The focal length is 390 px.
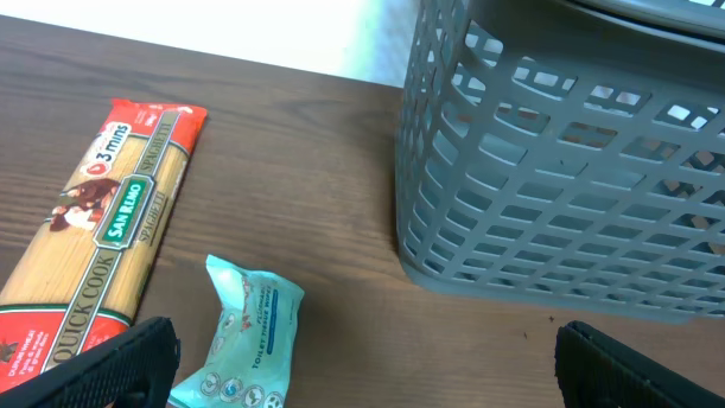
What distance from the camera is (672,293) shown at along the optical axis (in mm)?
321

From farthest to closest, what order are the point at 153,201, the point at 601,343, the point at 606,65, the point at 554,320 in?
1. the point at 554,320
2. the point at 153,201
3. the point at 606,65
4. the point at 601,343

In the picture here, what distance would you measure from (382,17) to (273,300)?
0.401 m

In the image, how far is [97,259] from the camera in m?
0.287

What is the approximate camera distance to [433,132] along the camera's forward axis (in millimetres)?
244

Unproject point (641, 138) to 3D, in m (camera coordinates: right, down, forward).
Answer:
(0.143, -0.034, 0.193)

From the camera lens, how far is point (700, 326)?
397 mm

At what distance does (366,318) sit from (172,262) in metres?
0.173

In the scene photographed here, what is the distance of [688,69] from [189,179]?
393 mm

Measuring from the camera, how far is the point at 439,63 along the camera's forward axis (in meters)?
0.237

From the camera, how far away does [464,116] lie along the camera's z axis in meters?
0.225

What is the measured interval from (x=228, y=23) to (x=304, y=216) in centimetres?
30.9

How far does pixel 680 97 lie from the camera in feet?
0.552

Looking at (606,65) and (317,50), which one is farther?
(317,50)

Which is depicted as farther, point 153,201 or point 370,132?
point 370,132

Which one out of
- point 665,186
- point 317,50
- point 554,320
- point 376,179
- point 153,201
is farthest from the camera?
point 317,50

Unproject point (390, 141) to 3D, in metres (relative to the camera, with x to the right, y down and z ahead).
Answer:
(0.037, -0.080, 0.496)

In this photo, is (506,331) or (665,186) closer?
(665,186)

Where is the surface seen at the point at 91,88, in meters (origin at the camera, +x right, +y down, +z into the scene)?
(-0.318, -0.136, 0.453)

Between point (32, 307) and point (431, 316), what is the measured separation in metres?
0.296

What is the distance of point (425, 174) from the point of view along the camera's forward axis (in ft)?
0.867

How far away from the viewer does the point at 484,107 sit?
0.196 metres

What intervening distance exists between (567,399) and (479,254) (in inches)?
7.89
